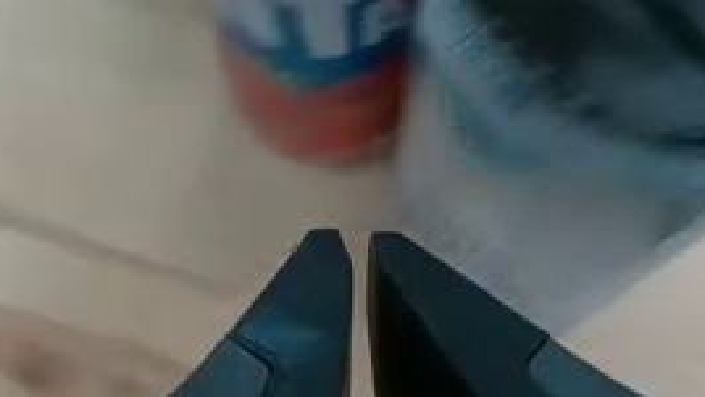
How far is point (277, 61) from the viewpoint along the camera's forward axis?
0.622 feet

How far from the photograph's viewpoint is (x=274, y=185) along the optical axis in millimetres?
254

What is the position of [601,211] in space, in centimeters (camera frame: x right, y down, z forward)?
(3.2, 0.1, 11.5)

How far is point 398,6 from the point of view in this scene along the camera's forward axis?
16.8 centimetres

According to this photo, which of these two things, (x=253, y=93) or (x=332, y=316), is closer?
(x=332, y=316)

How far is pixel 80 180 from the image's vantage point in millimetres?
254

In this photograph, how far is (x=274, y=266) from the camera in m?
0.246

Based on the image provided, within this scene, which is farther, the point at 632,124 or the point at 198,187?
the point at 198,187

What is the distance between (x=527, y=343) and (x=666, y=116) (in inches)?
1.36

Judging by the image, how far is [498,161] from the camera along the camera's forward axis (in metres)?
0.117

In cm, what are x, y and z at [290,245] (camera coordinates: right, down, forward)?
(-1.8, 1.3, 24.8)

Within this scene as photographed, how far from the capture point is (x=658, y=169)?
0.098 meters

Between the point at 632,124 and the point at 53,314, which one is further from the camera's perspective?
the point at 53,314

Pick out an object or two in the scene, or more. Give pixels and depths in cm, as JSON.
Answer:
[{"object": "slant", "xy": [77, 59], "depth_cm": 26.5}]

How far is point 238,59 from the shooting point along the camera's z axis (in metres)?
0.207

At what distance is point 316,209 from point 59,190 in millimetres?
78

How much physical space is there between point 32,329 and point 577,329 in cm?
25.2
